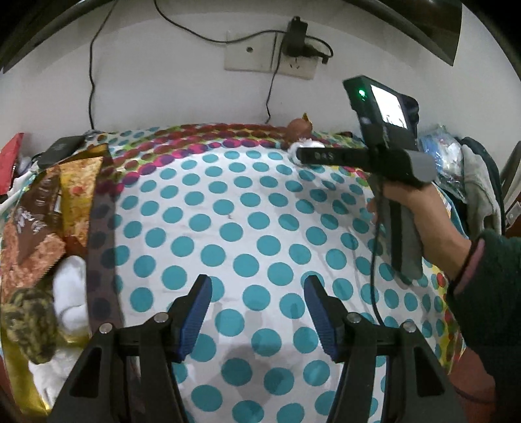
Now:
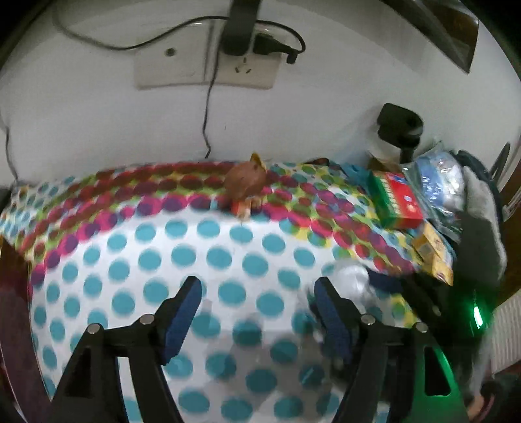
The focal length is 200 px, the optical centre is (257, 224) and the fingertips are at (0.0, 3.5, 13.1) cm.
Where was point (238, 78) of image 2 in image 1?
[291, 71]
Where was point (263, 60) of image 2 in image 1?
[307, 60]
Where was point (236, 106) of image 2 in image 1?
[289, 89]
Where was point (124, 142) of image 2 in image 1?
[208, 105]
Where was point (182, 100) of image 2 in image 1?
[254, 81]
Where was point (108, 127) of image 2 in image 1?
[197, 93]
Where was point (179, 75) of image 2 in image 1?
[253, 65]
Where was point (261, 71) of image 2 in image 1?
[305, 68]
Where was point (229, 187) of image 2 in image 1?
[287, 135]
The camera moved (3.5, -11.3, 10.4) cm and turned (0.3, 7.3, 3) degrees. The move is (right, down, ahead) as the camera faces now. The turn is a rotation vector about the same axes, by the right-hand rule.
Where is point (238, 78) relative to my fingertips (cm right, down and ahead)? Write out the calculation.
Match in image 1: (291, 71)
Lens distortion: too large to triangulate
Depth by eye ≈ 19.4 cm
Right of the camera ≈ -2.2 cm
Down from the camera ≈ -17.6 cm
From the fingertips = (right, down, depth) − fingertips = (-2.2, -17.6, 19.4) − (0.0, 3.5, 13.1) = (-2.2, -21.1, 6.3) cm
Between the fingers? no
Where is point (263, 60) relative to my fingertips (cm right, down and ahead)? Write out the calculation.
Match in image 1: (307, 60)
Lens distortion: too large to triangulate
Depth by eye ≈ 17.8 cm
Right of the camera ≈ 0.7 cm
Down from the camera ≈ -19.6 cm
From the fingertips = (right, down, depth) − fingertips = (0.7, -19.6, 17.8) − (0.0, 3.5, 13.1) = (0.7, -23.1, 4.7) cm
Between the fingers? no
